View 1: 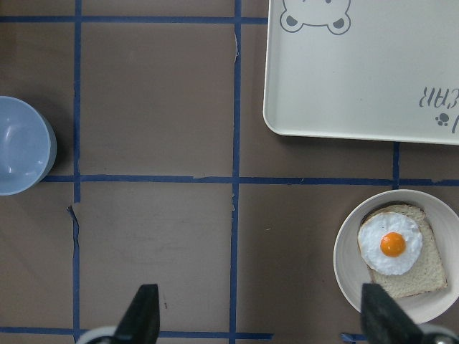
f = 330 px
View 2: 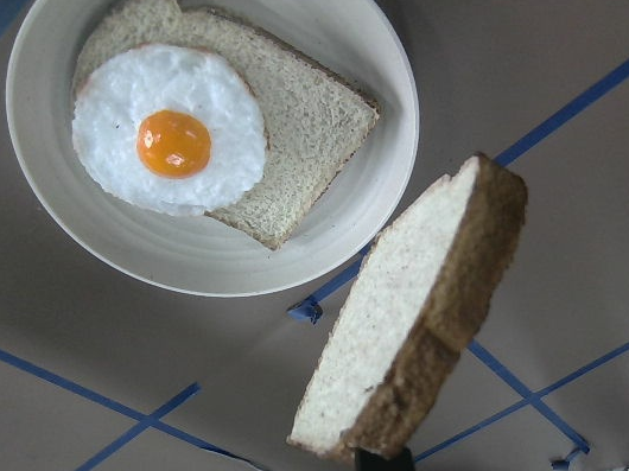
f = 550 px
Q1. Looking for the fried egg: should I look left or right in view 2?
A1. Left

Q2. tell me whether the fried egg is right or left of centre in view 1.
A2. Right

